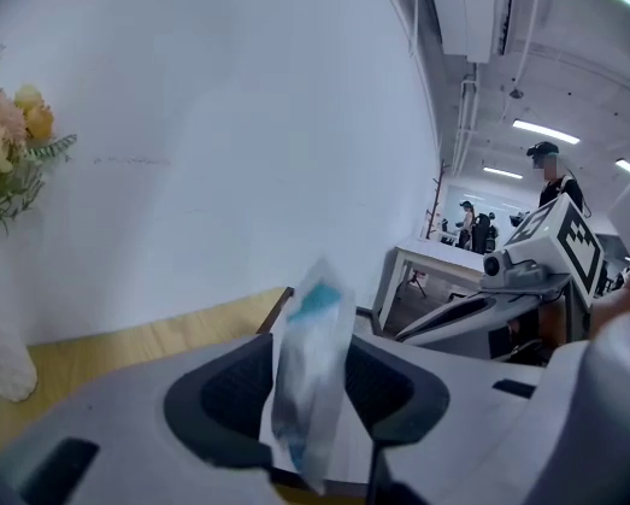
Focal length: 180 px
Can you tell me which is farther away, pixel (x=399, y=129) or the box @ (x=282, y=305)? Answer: Pixel (x=399, y=129).
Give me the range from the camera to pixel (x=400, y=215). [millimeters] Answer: 1154mm.
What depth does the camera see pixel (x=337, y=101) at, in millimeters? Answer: 391mm.
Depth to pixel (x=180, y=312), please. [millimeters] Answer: 247mm.
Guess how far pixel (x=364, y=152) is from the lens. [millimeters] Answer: 562mm.
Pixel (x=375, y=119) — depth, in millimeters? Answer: 570mm.
